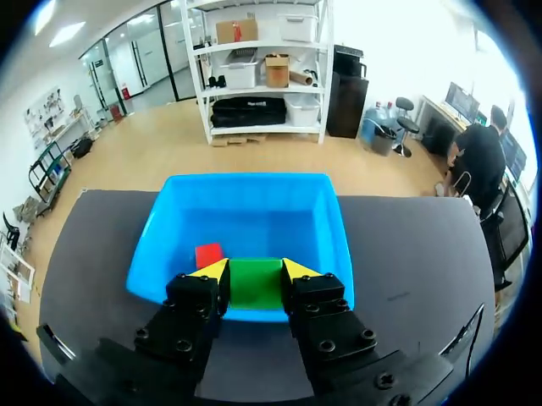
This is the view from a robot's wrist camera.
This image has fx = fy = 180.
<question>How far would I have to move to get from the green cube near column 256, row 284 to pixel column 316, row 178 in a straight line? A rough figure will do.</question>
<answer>Straight line: 16 cm.</answer>
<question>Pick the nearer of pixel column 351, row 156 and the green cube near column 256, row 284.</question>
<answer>The green cube near column 256, row 284 is closer.</answer>
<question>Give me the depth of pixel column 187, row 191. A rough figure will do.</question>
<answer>Close to 24 cm.</answer>
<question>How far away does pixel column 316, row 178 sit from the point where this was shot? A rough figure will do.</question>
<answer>Roughly 22 cm.</answer>
